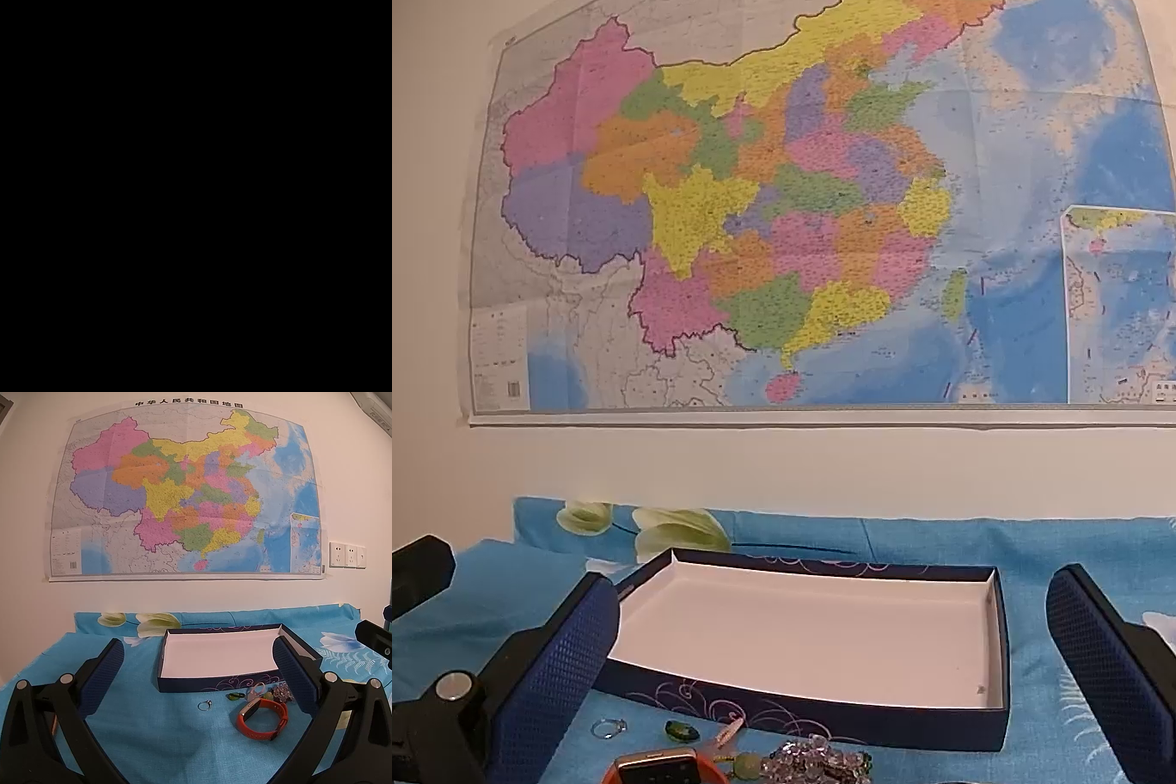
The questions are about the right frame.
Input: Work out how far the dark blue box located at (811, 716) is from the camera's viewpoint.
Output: 24.4 cm.
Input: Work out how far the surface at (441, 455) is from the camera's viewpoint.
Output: 72.9 cm.
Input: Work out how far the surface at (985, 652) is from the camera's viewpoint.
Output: 31.4 cm.
